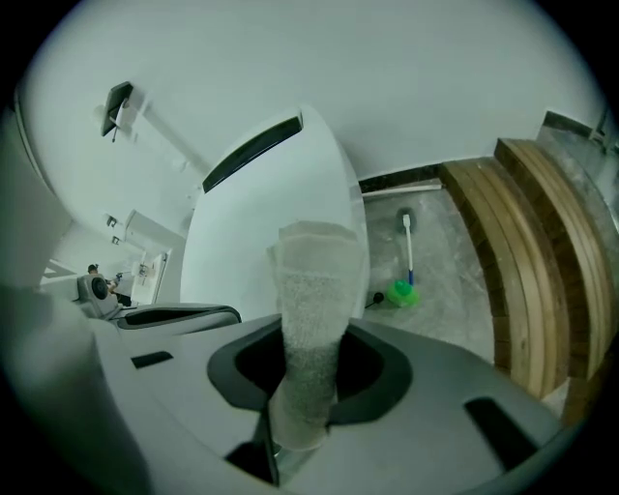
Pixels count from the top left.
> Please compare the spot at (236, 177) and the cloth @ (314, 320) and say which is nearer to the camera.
the cloth @ (314, 320)
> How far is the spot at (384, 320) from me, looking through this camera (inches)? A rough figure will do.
18 in
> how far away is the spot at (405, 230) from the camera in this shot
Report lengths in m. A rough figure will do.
0.53 m
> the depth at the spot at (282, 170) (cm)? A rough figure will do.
21 cm
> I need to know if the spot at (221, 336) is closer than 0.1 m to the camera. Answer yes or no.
yes
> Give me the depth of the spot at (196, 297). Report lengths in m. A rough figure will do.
0.22 m
